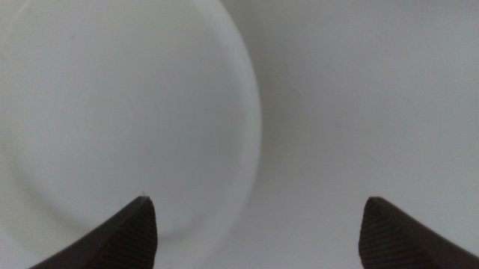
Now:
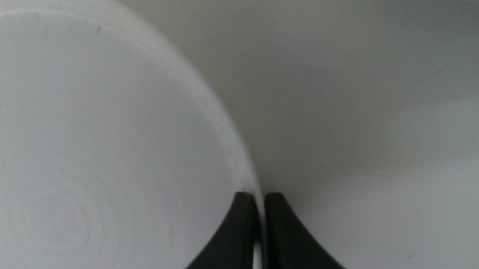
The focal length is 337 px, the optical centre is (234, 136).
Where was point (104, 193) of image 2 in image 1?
[150, 83]
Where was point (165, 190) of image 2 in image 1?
[191, 81]
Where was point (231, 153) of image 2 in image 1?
[236, 58]
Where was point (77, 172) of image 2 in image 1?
[133, 68]
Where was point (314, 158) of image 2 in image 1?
[287, 62]
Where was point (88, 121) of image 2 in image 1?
[145, 33]
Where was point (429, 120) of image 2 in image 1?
[355, 39]
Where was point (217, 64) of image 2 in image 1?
[232, 0]
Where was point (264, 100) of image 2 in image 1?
[260, 24]
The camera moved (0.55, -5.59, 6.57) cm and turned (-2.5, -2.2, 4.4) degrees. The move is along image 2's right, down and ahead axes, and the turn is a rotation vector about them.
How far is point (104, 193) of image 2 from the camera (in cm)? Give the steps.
Same point in image 1: (150, 83)
Lens distortion: small
Corrected for the turn = (150, 83) rotated by (2.5, 2.2, -4.4) degrees = (159, 75)
Disparity in y = 75 - 193 = -118 px
Pixels from centre = 75 - 136 = -61 px
Depth = (focal length * move down - pixels from centre * move ahead) / disparity = (337 * (-5.59) - (-61) * 6.57) / (-118) = (-1883.83 - (-400.77)) / (-118) = -1483.06 / (-118) = 12.6 cm
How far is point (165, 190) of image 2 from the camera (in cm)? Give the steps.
Same point in image 1: (191, 81)
Lens distortion: small
Corrected for the turn = (191, 81) rotated by (2.5, 2.2, -4.4) degrees = (199, 69)
Disparity in y = 69 - 190 = -121 px
Pixels from centre = 69 - 136 = -67 px
Depth = (focal length * move down - pixels from centre * move ahead) / disparity = (337 * (-5.59) - (-67) * 6.57) / (-121) = (-1883.83 - (-440.19)) / (-121) = -1443.64 / (-121) = 11.9 cm
